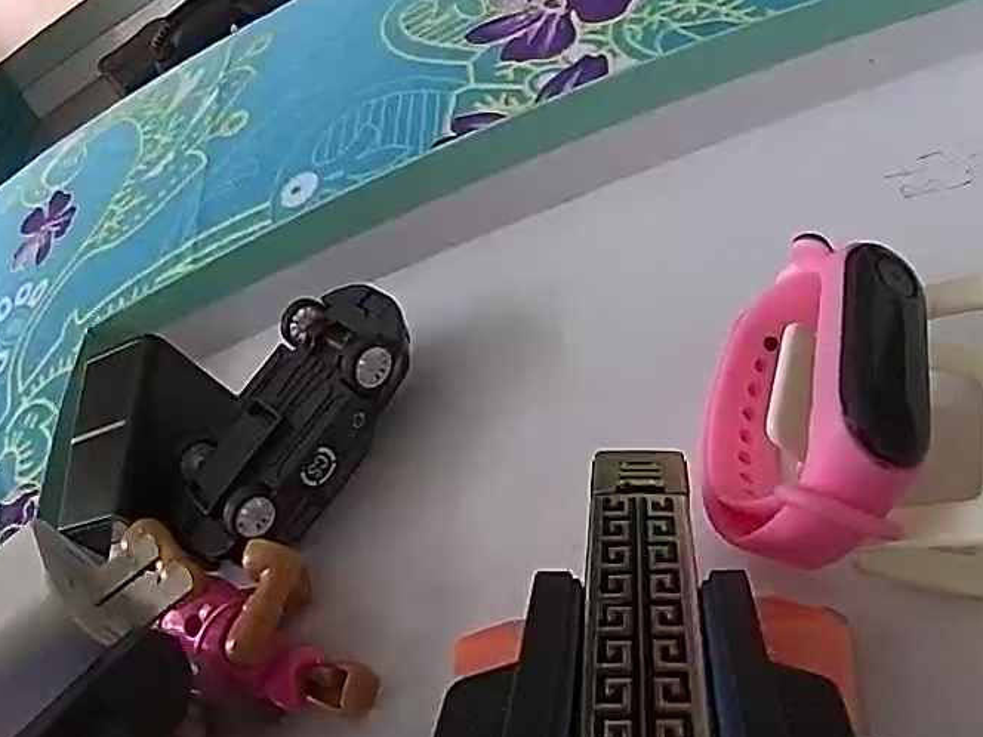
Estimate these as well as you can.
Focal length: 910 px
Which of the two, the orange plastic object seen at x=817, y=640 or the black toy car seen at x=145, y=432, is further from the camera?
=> The black toy car.
